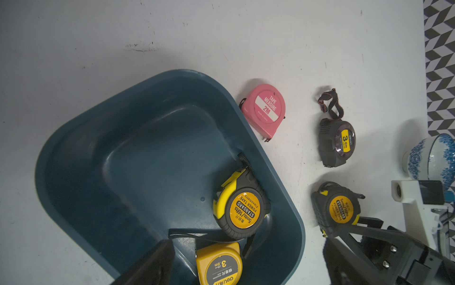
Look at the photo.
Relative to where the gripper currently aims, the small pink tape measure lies 0.038 m right and 0.035 m up.
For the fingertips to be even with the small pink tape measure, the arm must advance 0.169 m.
